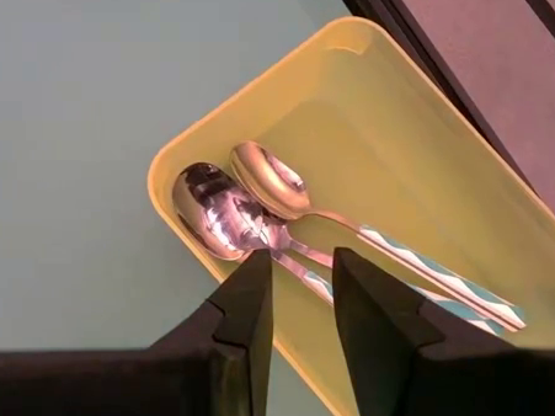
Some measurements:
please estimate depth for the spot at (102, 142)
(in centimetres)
about 21.6 centimetres
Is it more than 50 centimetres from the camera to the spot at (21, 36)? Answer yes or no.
no
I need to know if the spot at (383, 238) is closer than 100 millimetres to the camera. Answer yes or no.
no
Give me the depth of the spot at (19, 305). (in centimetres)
about 19.3 centimetres
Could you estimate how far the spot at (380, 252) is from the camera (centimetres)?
about 23.1 centimetres
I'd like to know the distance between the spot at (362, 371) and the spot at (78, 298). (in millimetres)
about 167 millimetres
